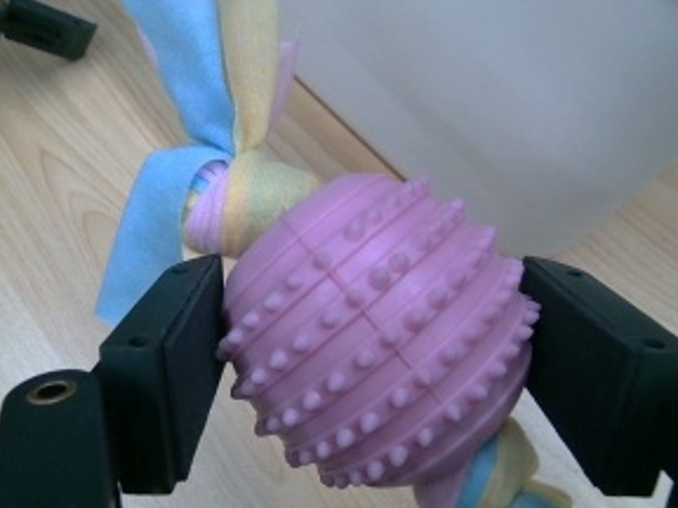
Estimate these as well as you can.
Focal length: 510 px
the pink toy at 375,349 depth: 76 millimetres
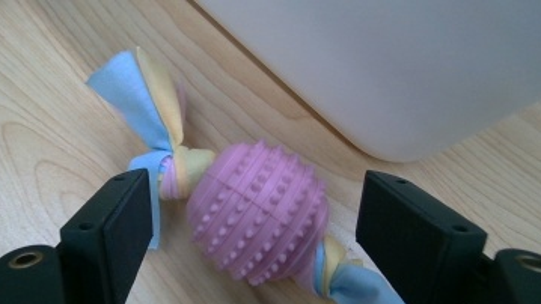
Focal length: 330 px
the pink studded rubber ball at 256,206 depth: 111 millimetres
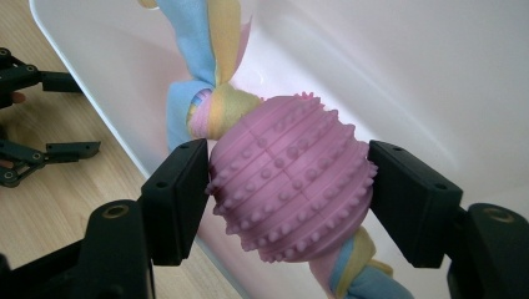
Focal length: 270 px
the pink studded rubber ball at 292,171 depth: 79 millimetres
